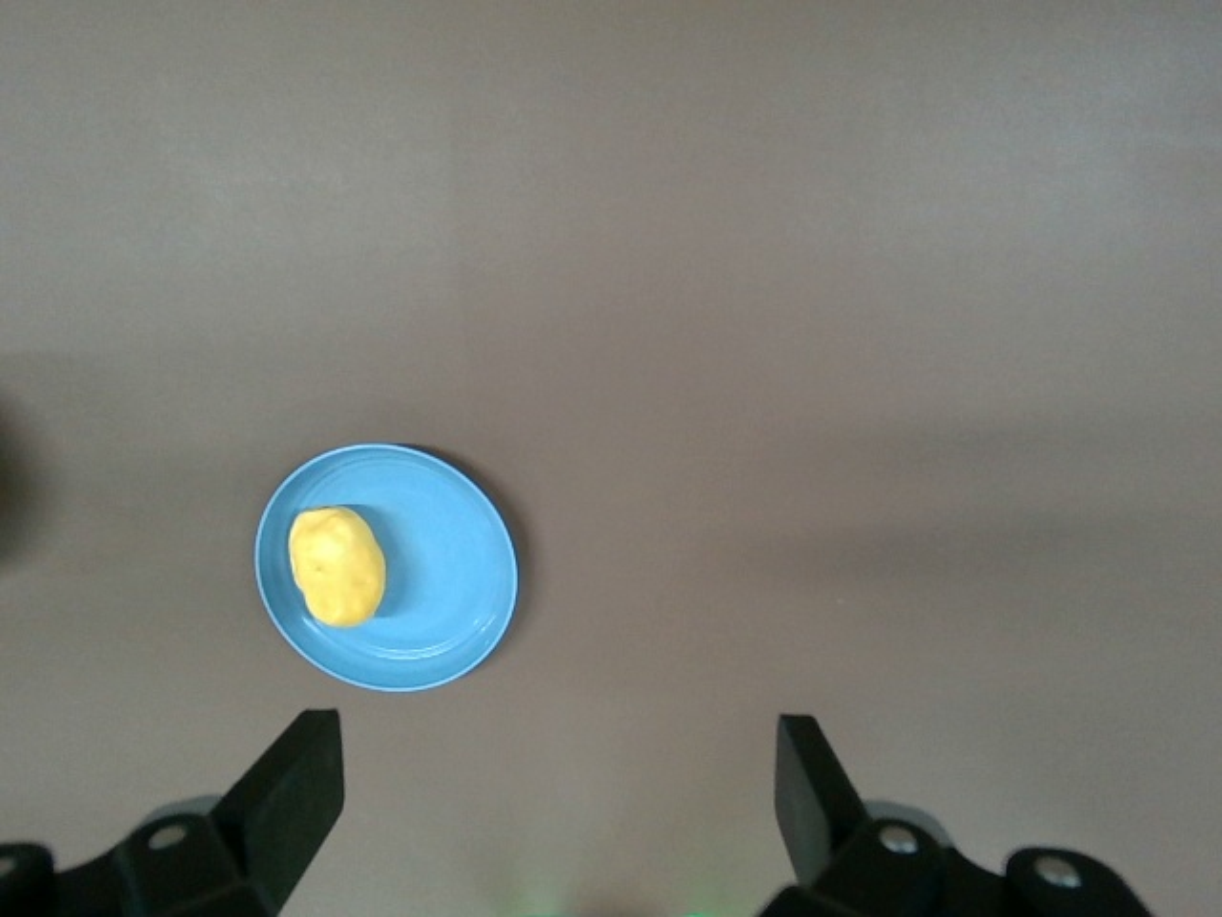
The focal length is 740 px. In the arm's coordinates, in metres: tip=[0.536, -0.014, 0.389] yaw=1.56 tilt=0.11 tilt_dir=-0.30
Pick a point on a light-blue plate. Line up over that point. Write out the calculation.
Light-blue plate: pixel (443, 616)
Where the gripper would land: (611, 428)
Offset right in the picture ≈ -0.132 m
Offset up in the picture ≈ -0.146 m
Picture right, in the arm's axes = (cos(yaw), sin(yaw)) = (cos(1.56), sin(1.56)) = (0.011, 1.000)
Picture up, in the arm's axes = (-sin(yaw), cos(yaw)) = (-1.000, 0.011)
Move = offset right × picture right + offset up × picture up = -0.132 × (0.011, 1.000) + (-0.146) × (-1.000, 0.011) = (0.145, -0.134) m
New position = tip + move = (0.536, -0.014) + (0.145, -0.134) = (0.681, -0.148) m
Length of the move = √(0.145² + (-0.134)²) = 0.197 m
Lined up already (within 0.02 m)? 0.197 ≥ 0.02, so no
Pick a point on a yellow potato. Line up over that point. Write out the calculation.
Yellow potato: pixel (337, 558)
Where the gripper would land: (611, 428)
Offset right in the picture ≈ -0.194 m
Offset up in the picture ≈ -0.083 m
Picture right, in the arm's axes = (cos(yaw), sin(yaw)) = (cos(1.56), sin(1.56)) = (0.011, 1.000)
Picture up, in the arm's axes = (-sin(yaw), cos(yaw)) = (-1.000, 0.011)
Move = offset right × picture right + offset up × picture up = -0.194 × (0.011, 1.000) + (-0.083) × (-1.000, 0.011) = (0.081, -0.195) m
New position = tip + move = (0.536, -0.014) + (0.081, -0.195) = (0.617, -0.209) m
Length of the move = √(0.081² + (-0.195)²) = 0.211 m
Lined up already (within 0.02 m)? 0.211 ≥ 0.02, so no
